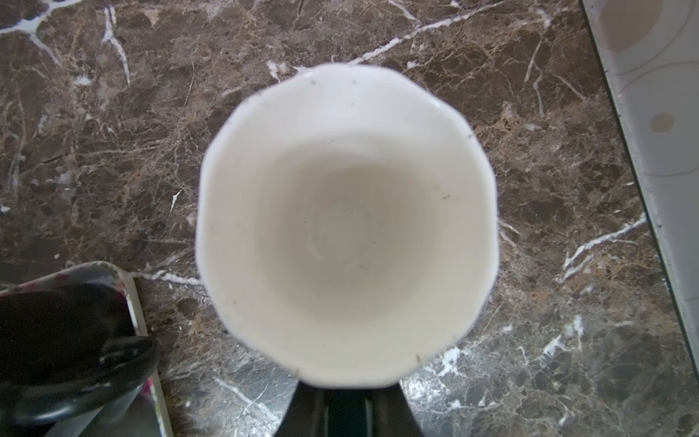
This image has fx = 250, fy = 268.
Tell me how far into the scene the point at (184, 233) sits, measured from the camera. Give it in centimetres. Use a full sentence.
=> The range from the camera to the point at (184, 233) is 20.4 cm.
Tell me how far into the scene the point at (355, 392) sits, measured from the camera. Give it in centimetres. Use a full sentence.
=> The range from the camera to the point at (355, 392) is 6.6 cm.
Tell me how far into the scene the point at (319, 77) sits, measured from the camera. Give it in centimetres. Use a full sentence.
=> The range from the camera to the point at (319, 77) is 6.6 cm.
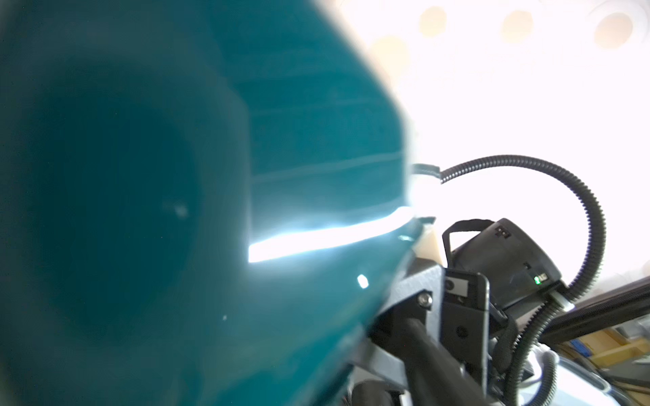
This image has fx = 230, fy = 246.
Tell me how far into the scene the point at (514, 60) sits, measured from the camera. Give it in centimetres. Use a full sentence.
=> The range from the camera to the point at (514, 60) is 45.5 cm.
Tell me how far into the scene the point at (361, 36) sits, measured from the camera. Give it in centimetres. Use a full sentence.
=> The range from the camera to the point at (361, 36) is 51.3 cm.
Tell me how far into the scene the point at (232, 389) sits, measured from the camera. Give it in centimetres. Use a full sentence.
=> The range from the camera to the point at (232, 389) is 6.1 cm.
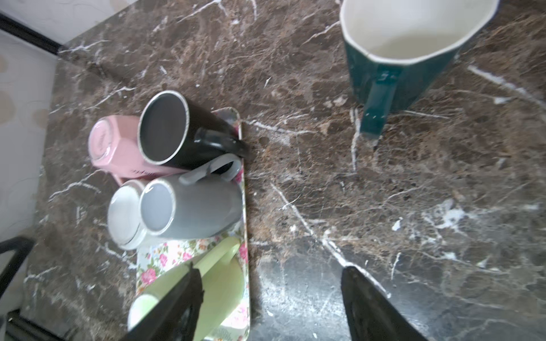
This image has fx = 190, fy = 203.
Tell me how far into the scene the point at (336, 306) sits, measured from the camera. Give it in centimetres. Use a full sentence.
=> The range from the camera to the point at (336, 306) is 21.3 cm.
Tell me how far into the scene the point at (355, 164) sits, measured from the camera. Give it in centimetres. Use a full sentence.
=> The range from the camera to the point at (355, 164) is 22.2 cm.
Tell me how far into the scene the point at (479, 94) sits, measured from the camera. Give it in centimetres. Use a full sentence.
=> The range from the camera to the point at (479, 94) is 18.6 cm.
